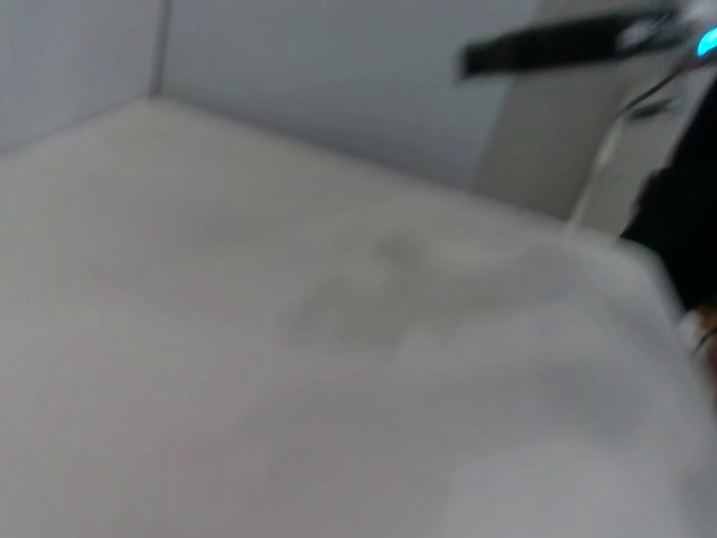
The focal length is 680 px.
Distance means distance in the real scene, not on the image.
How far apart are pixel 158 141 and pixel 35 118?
11.9 centimetres

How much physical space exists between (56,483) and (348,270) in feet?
0.947

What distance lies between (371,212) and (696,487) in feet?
1.209

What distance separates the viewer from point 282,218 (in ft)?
1.975

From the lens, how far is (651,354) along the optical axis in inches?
21.35

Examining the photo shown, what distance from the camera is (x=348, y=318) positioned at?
0.480 meters

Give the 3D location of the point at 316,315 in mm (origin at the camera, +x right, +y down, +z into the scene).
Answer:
(-24, 30, 472)

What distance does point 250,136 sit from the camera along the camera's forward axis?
78.0 cm

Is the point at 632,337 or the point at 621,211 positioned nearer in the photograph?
the point at 632,337

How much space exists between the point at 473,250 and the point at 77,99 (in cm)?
40.8

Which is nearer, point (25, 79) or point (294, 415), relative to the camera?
point (294, 415)

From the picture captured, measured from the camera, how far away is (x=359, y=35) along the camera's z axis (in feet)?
2.554

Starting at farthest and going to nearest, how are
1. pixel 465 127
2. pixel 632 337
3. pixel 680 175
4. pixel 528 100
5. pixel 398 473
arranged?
pixel 528 100, pixel 680 175, pixel 465 127, pixel 632 337, pixel 398 473

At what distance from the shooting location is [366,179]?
746 mm

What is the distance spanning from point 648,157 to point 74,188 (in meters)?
1.513

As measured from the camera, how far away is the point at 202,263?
0.496m

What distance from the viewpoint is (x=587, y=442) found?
16.53 inches

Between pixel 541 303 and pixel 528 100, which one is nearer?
pixel 541 303

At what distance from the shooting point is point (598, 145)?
1.834m

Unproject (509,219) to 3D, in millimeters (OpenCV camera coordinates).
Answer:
(171, -58, 741)

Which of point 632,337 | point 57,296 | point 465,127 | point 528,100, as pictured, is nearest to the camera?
point 57,296

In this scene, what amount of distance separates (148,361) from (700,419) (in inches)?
14.55

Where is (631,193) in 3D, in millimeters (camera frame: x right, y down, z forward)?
(712, -203, 1749)
